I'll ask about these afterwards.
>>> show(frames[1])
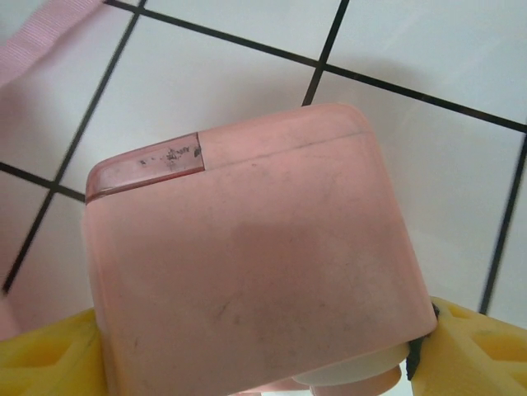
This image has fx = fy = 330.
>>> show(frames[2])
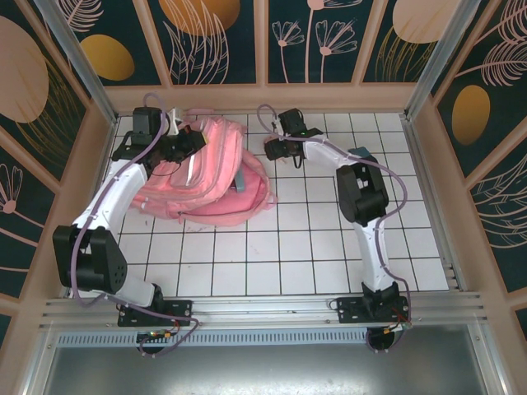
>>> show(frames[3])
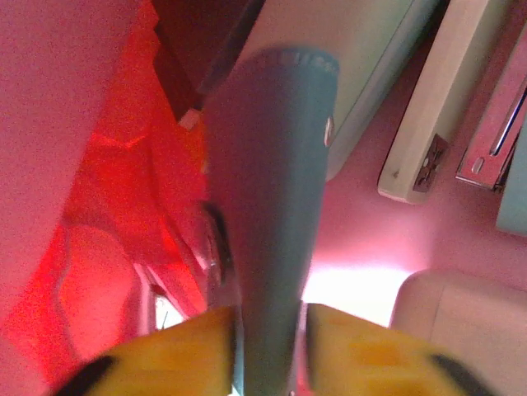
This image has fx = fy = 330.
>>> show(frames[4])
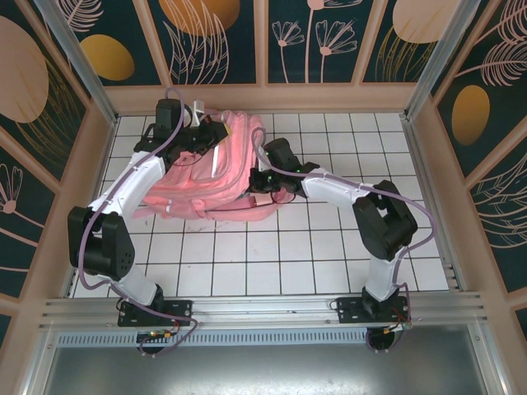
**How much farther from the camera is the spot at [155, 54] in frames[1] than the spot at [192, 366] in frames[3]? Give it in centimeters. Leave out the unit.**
9.9

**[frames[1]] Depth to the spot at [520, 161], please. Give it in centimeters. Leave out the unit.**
14.5

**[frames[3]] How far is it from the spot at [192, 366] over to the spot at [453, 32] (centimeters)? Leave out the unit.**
13.3

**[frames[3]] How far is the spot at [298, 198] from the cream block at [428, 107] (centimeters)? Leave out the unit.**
6.6

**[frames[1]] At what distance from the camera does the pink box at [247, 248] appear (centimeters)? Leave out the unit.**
7.5

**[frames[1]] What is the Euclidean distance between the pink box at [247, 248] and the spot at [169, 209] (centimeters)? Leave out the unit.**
2.1

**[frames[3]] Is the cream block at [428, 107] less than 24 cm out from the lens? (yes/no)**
Yes.

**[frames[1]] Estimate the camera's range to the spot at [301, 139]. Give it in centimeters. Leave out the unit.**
8.1

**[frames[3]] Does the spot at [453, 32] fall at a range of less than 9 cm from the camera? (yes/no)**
No.

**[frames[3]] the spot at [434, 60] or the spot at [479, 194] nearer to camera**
spot at [434, 60]

